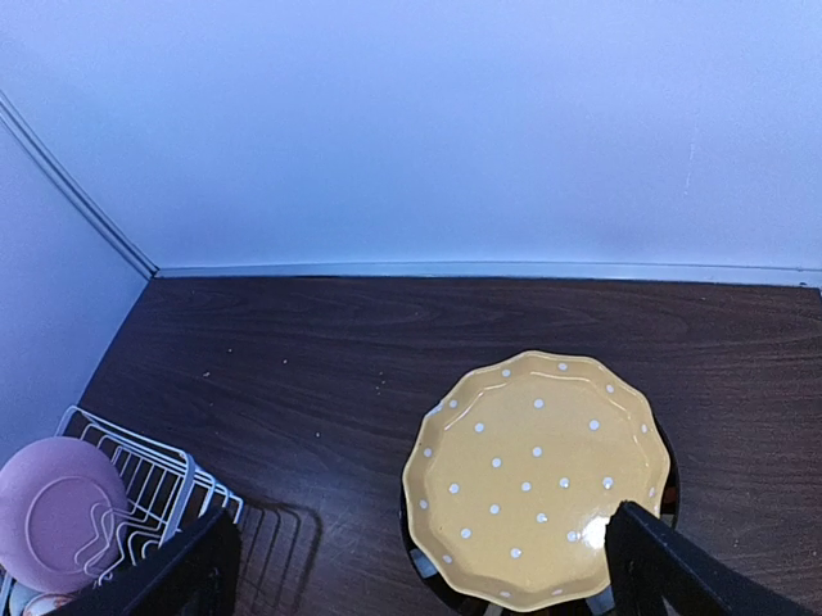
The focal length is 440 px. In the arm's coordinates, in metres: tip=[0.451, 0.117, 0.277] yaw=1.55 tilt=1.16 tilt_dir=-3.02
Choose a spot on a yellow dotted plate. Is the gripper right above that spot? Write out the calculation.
Yellow dotted plate: at (538, 476)
Going straight down, the gripper lands at: (530, 586)
Gap right in the picture ≈ 0.014 m
Gap up in the picture ≈ 0.080 m
Picture right, in the arm's axes = (cos(yaw), sin(yaw)) = (cos(1.55), sin(1.55)) = (0.021, 1.000)
Picture up, in the arm's axes = (-sin(yaw), cos(yaw)) = (-1.000, 0.021)
Move = gap right * picture right + gap up * picture up = 0.014 * (0.021, 1.000) + 0.080 * (-1.000, 0.021) = (-0.080, 0.016) m
Target = tip + move = (0.451, 0.117) + (-0.080, 0.016) = (0.371, 0.133) m
Distance to move = sqrt((-0.080)^2 + 0.016^2) = 0.082 m
Lined up (within 0.02 m)? 0.082 >= 0.02, so no
